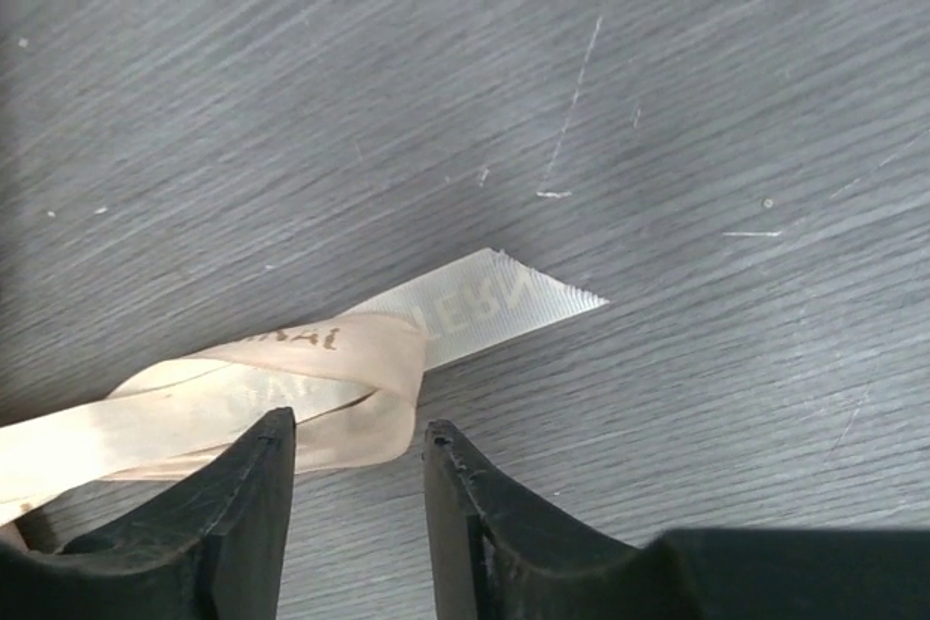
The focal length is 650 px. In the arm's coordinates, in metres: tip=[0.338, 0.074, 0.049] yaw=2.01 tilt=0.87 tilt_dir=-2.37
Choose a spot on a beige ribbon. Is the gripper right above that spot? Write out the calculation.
Beige ribbon: pixel (340, 365)
Spot straight below the gripper: (400, 412)
Offset right in the picture ≈ -0.014 m
Offset up in the picture ≈ 0.012 m
Picture right, in the arm's axes = (cos(yaw), sin(yaw)) = (cos(2.01), sin(2.01)) = (-0.425, 0.905)
Picture up, in the arm's axes = (-sin(yaw), cos(yaw)) = (-0.905, -0.425)
Move = offset right × picture right + offset up × picture up = -0.014 × (-0.425, 0.905) + 0.012 × (-0.905, -0.425) = (-0.005, -0.018) m
Target = tip + move = (0.338, 0.074) + (-0.005, -0.018) = (0.333, 0.056) m
Length of the move = √((-0.005)² + (-0.018)²) = 0.019 m
Lined up (within 0.02 m)? 0.019 < 0.02, so yes
